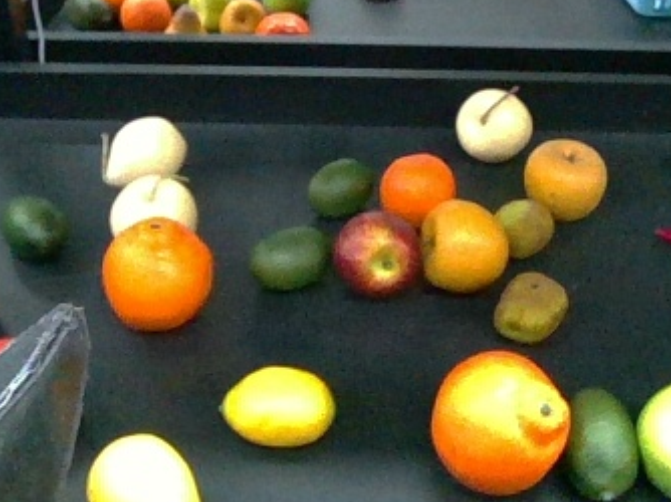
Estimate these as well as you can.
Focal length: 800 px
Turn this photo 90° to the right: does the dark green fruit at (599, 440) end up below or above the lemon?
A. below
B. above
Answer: A
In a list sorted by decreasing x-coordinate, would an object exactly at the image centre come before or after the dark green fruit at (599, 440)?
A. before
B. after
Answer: B
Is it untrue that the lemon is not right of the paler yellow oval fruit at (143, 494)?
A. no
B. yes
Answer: B
